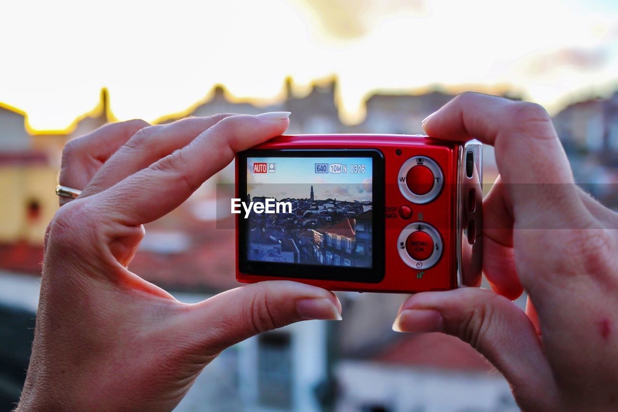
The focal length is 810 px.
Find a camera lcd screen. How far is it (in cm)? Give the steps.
Location: (313, 214)
Opposite edges: (238, 203), (382, 224)
Apparent size = √((382 - 238)² + (224 - 203)²) = 146 px
Real size ≈ 5.5 cm
Depth = focal length · real size / apparent size = 810 · 5.5 / 146 = 30.5 cm
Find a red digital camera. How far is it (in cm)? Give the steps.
Location: (359, 212)
Opposite edges: (231, 208), (480, 216)
Apparent size = √((480 - 231)² + (216 - 208)²) = 249 px
Real size ≈ 9.4 cm
Depth = focal length · real size / apparent size = 810 · 9.4 / 249 = 30.6 cm
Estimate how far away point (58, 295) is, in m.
0.302
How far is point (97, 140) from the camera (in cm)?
37.1
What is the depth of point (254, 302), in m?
0.295
